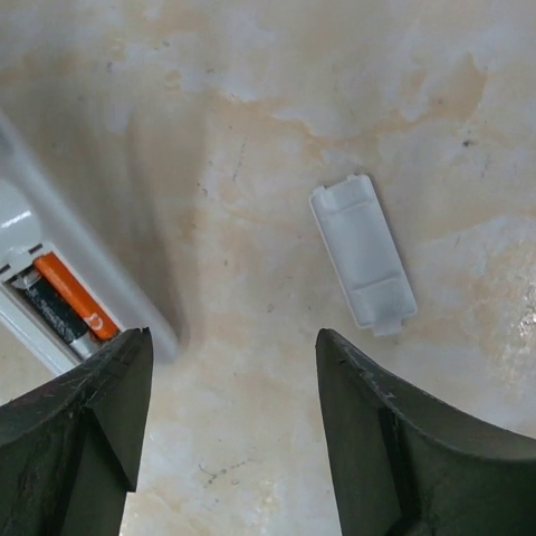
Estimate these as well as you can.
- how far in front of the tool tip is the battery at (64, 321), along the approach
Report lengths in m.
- 0.024 m or so.
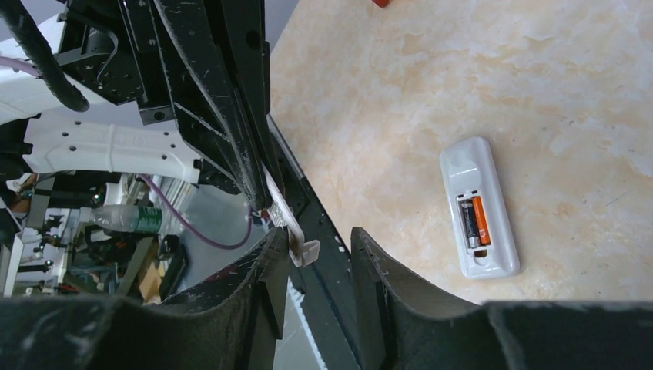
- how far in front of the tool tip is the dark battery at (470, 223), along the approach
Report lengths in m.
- 0.092 m or so.
